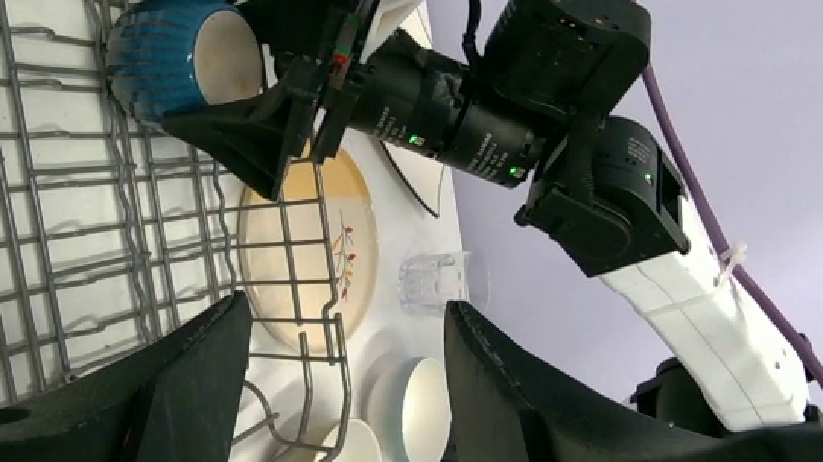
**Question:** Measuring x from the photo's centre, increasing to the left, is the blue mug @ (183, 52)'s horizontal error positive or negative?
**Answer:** Positive

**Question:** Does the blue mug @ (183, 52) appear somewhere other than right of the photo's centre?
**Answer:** Yes

